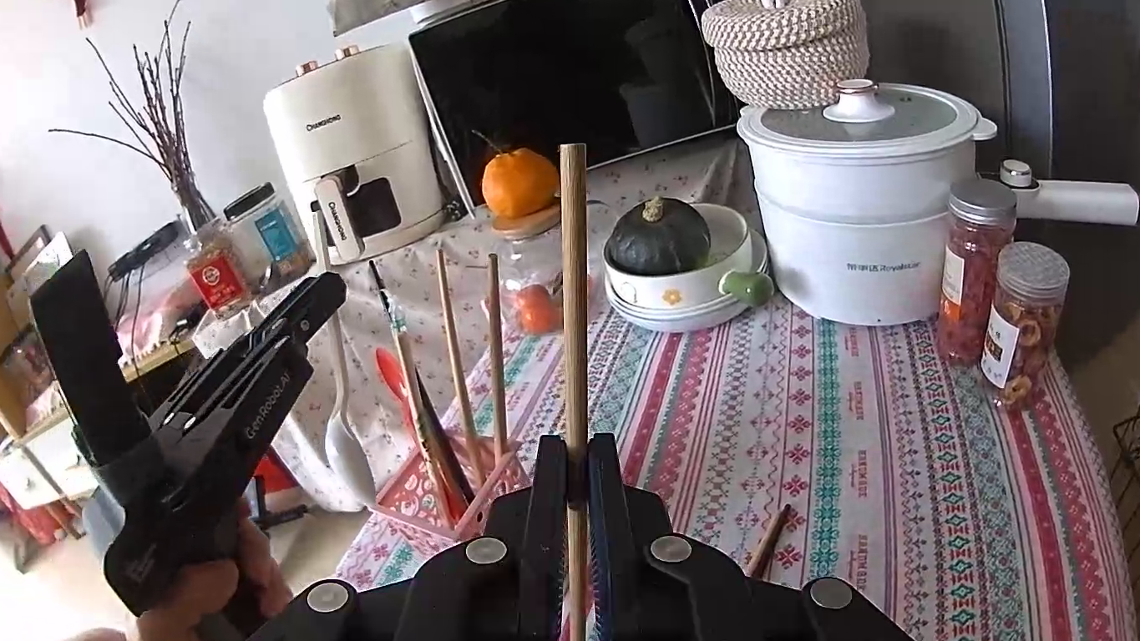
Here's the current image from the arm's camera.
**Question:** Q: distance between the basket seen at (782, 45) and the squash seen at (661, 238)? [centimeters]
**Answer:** 21.3 cm

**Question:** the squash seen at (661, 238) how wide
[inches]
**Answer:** 3.8 in

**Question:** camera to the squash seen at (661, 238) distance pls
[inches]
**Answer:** 18.7 in

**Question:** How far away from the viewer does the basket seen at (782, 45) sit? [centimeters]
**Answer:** 37.3 cm

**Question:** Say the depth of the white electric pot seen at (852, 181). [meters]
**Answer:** 0.337 m

